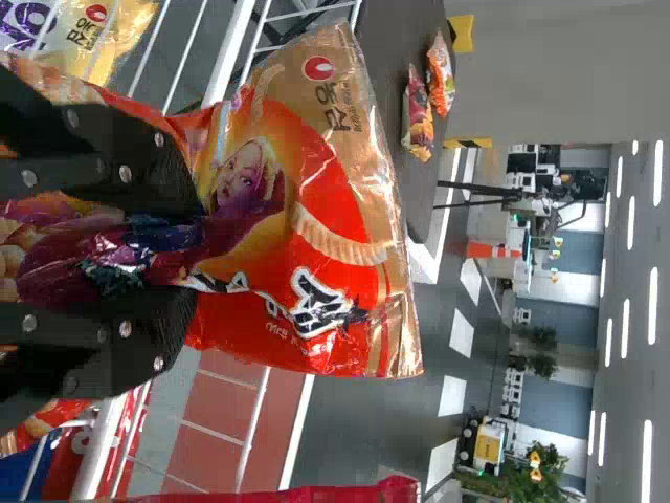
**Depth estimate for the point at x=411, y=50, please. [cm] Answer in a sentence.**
The point at x=411, y=50 sits 112.4 cm from the camera.

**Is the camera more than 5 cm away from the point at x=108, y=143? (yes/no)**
Yes

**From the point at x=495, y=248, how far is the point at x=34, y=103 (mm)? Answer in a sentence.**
A string stretched from the point at x=495, y=248 to the point at x=34, y=103 would measure 5848 mm.

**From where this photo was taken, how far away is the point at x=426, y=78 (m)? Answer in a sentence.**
The distance between the lens and the point at x=426, y=78 is 1.227 m.

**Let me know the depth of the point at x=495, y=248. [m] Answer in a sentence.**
In this image, the depth of the point at x=495, y=248 is roughly 5.533 m.

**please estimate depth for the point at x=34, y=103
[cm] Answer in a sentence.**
The point at x=34, y=103 appears at a camera distance of 10.2 cm.

